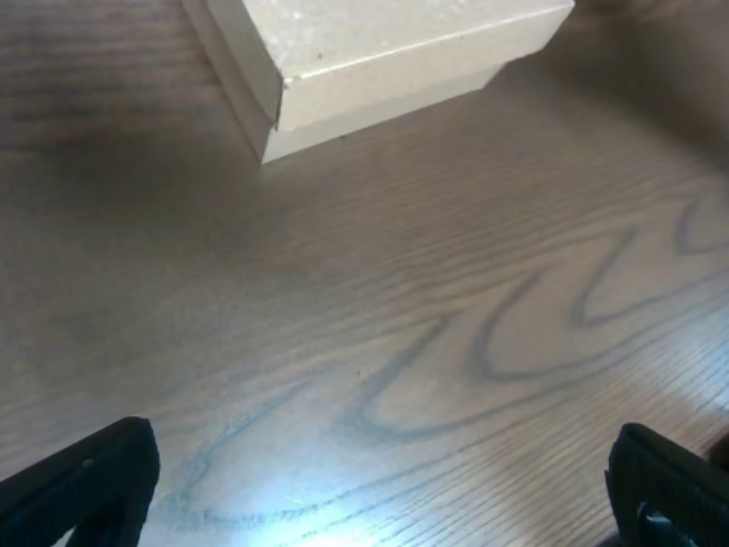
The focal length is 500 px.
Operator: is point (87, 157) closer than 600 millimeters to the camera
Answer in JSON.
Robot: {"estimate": true}
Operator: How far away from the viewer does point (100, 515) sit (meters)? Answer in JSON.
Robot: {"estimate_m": 0.084}
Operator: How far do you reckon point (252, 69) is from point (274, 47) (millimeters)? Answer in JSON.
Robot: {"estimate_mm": 25}
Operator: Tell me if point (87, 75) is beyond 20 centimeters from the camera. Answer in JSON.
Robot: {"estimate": true}
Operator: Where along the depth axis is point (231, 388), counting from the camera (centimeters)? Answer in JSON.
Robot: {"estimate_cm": 29.4}
